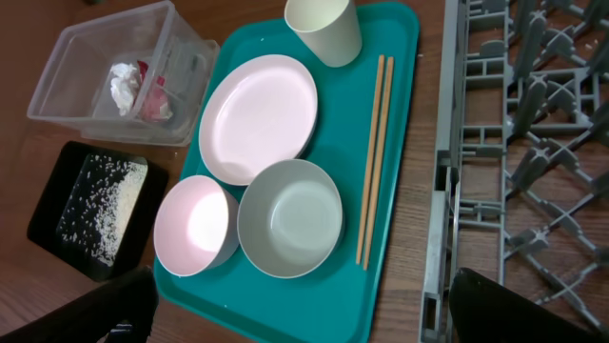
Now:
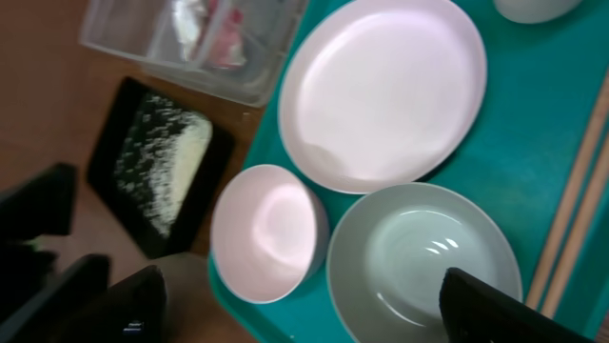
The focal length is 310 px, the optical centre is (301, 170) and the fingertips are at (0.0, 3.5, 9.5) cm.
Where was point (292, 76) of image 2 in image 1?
[207, 117]
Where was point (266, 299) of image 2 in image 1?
[193, 272]
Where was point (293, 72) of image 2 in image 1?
[207, 114]
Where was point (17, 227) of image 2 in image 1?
out of view
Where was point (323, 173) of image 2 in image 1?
[234, 178]
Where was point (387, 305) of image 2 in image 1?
[284, 253]
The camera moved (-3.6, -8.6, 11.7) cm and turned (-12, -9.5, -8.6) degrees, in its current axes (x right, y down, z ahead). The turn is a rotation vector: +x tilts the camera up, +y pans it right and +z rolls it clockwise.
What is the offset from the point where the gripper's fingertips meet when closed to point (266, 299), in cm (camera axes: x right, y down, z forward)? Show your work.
Same point in image 1: (193, 272)
Lens distortion: small
Without the rotation = (193, 272) rotated by (12, 9.5, 8.6) degrees = (243, 189)
Shift in y = 189 - 299 = -110 px
Pixels from centre = 189 - 170 = 19 px
Depth = (focal length * move down - pixels from centre * move ahead) / shift = (310 * (-8.6) - 19 * 11.7) / (-110) = (-2666 - 222.3) / (-110) = -2888.3 / (-110) = 26.3 cm
Right of the camera = (x - centre x) * depth / focal length = (266 - 301) * 26.3 / 310 = -3.0 cm
Down from the camera = (y - centre y) * depth / focal length = (299 - 170) * 26.3 / 310 = 10.9 cm
Offset = (right, down, depth) - fingertips = (-3.0, 10.9, 26.3) - (0.0, 3.5, 9.5) = (-3.0, 7.4, 16.8) cm
Between the fingers? no
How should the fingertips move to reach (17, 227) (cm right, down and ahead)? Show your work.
Same point in image 1: out of view, so can't triangulate
Depth ≈ 23.4 cm
Right of the camera ≈ -21.7 cm
Down from the camera ≈ 4.4 cm
Offset = (right, down, depth) - fingertips = (-21.7, 4.4, 23.4) - (0.0, 3.5, 9.5) = (-21.7, 0.9, 13.9) cm
Between the fingers? no
